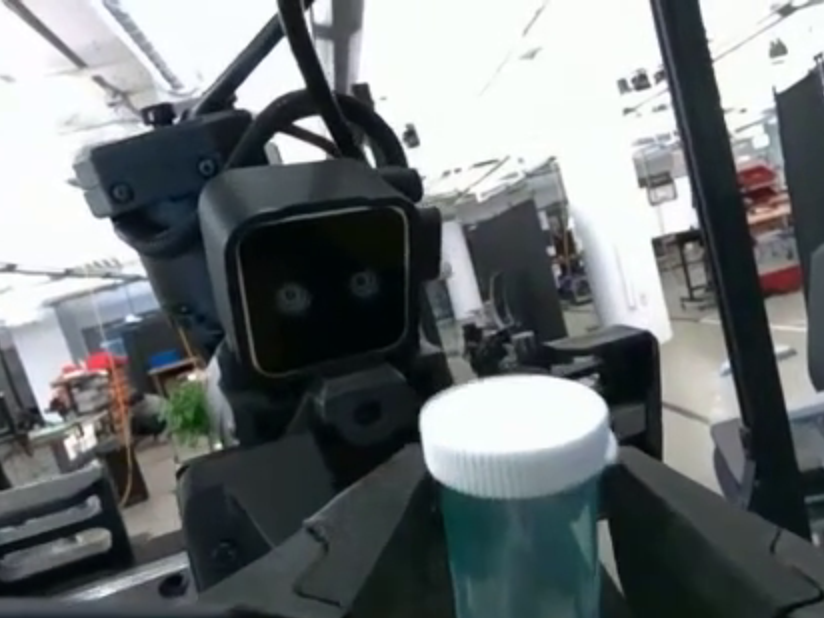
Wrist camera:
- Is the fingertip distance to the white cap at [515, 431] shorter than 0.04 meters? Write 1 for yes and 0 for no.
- 1
